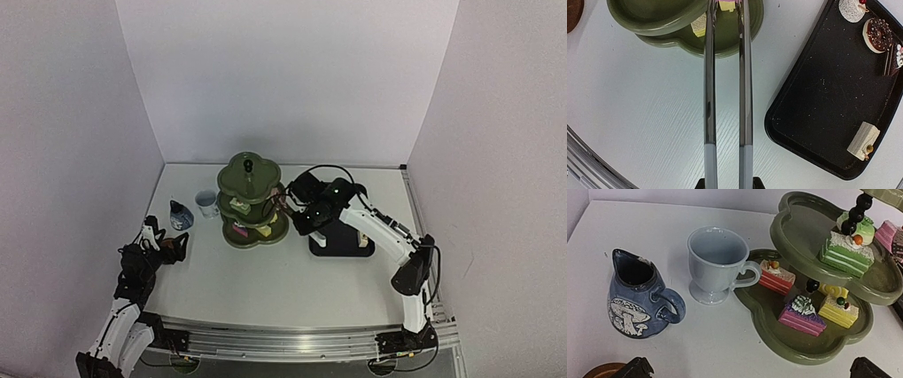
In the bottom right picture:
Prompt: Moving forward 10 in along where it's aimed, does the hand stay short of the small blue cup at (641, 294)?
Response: No

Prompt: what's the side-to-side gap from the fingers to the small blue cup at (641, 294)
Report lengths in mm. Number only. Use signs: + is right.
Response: -127

